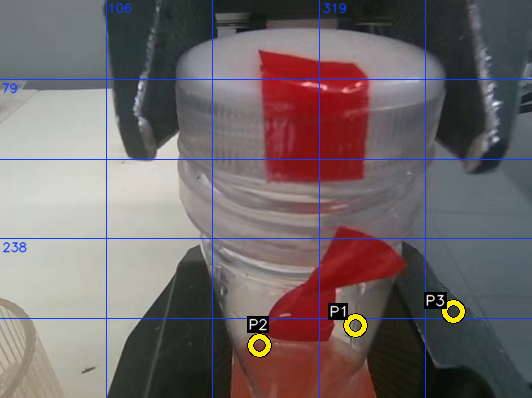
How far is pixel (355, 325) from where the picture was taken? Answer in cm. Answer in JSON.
{"result_cm": 7}
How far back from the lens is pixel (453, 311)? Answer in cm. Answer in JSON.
{"result_cm": 6}
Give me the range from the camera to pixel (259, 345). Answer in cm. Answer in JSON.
{"result_cm": 7}
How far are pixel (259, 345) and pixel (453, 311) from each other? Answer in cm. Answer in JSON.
{"result_cm": 3}
